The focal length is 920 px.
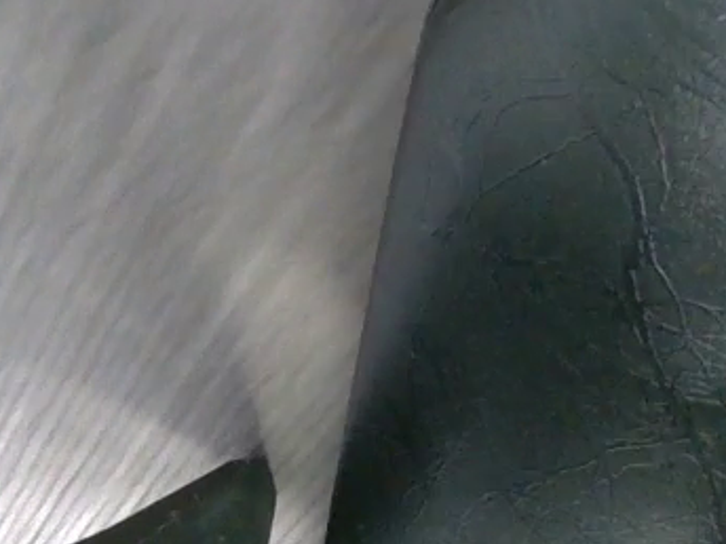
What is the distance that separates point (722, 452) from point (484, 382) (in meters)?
0.030

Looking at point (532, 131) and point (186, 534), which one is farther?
point (186, 534)

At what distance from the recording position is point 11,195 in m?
0.130

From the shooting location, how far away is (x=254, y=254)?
0.131 m

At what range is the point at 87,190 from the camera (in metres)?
0.128

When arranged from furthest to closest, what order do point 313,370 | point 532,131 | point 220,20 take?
point 313,370
point 220,20
point 532,131

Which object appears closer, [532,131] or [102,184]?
[532,131]

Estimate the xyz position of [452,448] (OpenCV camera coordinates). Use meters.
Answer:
(0.011, 0.022, 0.111)

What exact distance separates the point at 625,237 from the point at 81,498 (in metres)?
0.107

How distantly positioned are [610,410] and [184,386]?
0.069 meters

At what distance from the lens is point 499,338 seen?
4.08 inches

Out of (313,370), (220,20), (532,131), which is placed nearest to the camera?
(532,131)

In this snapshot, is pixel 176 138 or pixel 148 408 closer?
pixel 176 138

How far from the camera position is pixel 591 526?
110 millimetres

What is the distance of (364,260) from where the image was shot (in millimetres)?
130

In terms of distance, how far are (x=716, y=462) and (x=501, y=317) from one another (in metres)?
0.032

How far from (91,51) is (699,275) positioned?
7.6 centimetres

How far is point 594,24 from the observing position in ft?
0.291

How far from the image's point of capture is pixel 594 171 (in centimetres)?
9.3

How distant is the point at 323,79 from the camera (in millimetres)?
117

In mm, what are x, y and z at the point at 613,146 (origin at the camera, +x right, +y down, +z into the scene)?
(26, -13, 92)

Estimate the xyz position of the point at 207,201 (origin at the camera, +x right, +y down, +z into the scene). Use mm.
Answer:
(-20, -9, 127)
